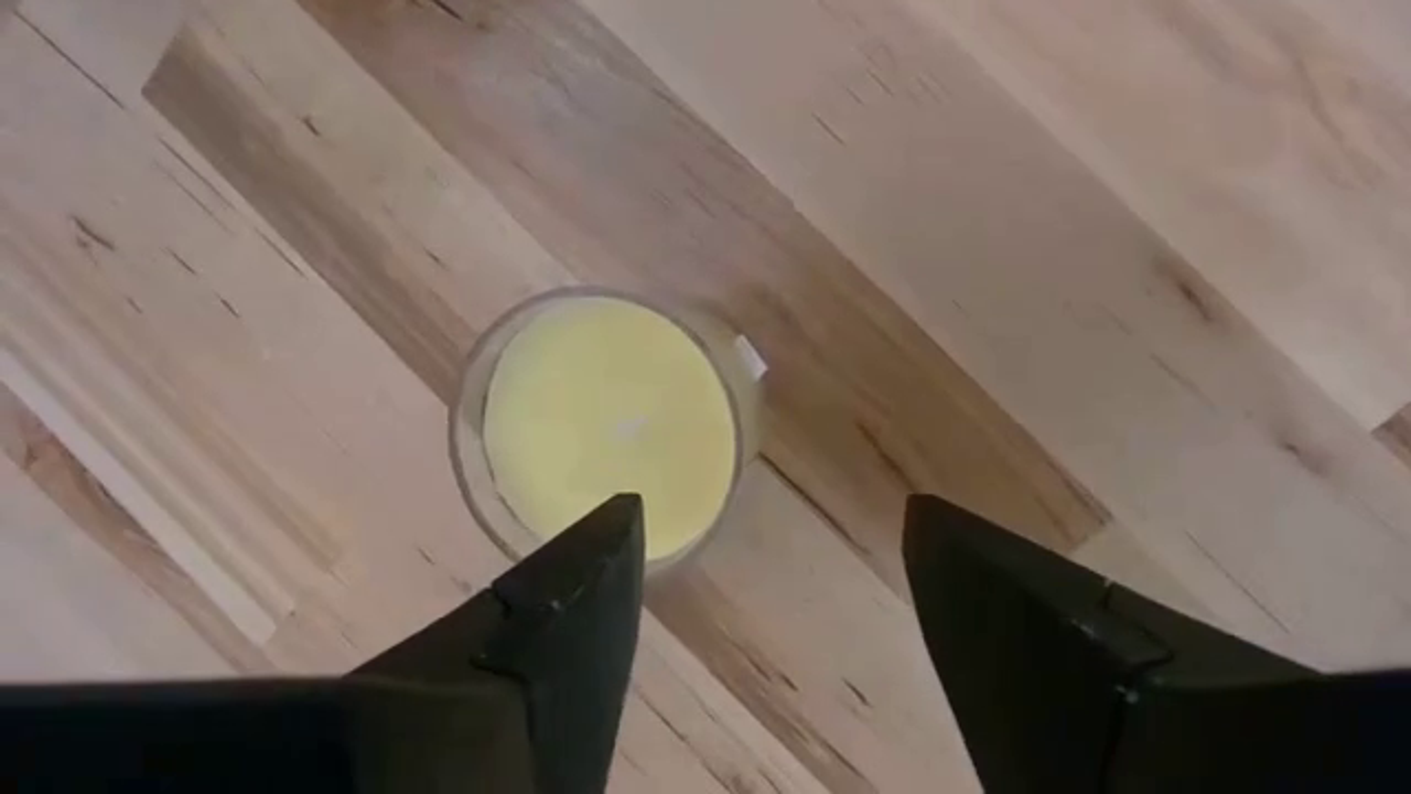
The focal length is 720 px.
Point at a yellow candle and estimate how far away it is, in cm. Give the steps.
Pixel: (609, 422)
Edges: (486, 398), (734, 449)
Size in the image = √((734 − 486)² + (449 − 398)²) = 253 px
Actual size ≈ 4.4 cm
Distance from the camera = focal length × actual size / size in the image = 720 × 4.4 / 253 = 12.5 cm
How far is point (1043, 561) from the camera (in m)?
0.08
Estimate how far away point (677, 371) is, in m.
0.12
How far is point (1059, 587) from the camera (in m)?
0.07
